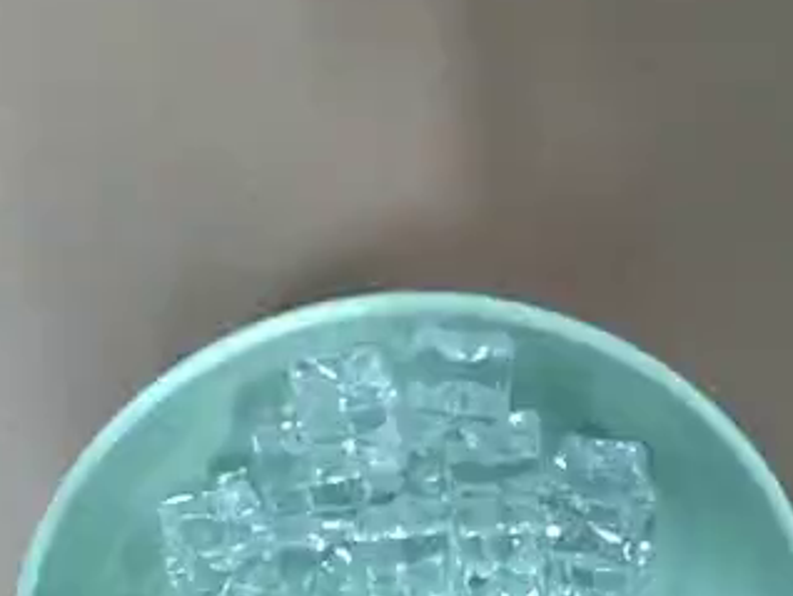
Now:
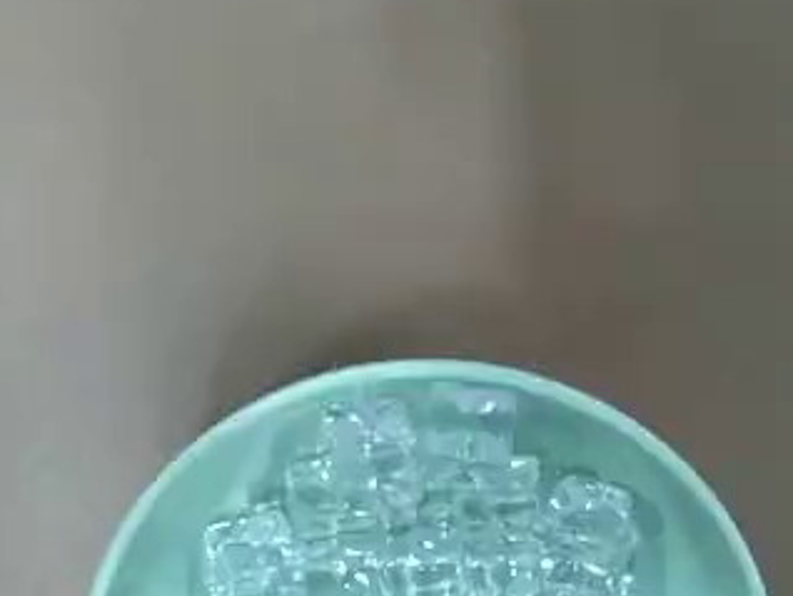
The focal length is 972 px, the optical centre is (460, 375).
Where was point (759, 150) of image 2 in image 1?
[782, 52]
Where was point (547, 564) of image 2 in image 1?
[553, 532]
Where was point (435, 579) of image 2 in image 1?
[426, 553]
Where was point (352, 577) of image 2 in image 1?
[332, 553]
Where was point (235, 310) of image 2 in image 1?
[188, 253]
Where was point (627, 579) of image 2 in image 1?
[645, 546]
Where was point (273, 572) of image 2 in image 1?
[240, 550]
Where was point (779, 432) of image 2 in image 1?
out of view
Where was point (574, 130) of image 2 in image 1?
[570, 34]
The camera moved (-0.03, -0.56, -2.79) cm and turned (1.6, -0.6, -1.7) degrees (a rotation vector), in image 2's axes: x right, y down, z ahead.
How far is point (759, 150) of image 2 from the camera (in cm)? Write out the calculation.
In image 1: (782, 52)
Lens distortion: small
With the camera's turn undone = (782, 52) rotated by (-1.6, 0.6, 1.7) degrees = (799, 91)
Parallax in y = 91 - 150 = -59 px
Pixels from centre = 91 - 375 = -284 px
Depth = (focal length * move down - pixels from centre * move ahead) / parallax = (972 * (-0.56) - (-284) * (-2.79)) / (-59) = (-544.32 - 792.36) / (-59) = -1336.68 / (-59) = 22.7 cm
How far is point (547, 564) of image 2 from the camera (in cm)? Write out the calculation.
In image 1: (553, 532)
Lens distortion: small
With the camera's turn undone = (553, 532) rotated by (-1.6, 0.6, 1.7) degrees = (559, 563)
Parallax in x = 559 - 547 = 12 px
Pixels from centre = 559 - 460 = 99 px
Depth = (focal length * move right - pixels from centre * move ahead) / parallax = (972 * (-0.03) - 99 * (-2.79)) / 12 = (-29.16 - (-276.21)) / 12 = 247.05 / 12 = 20.6 cm
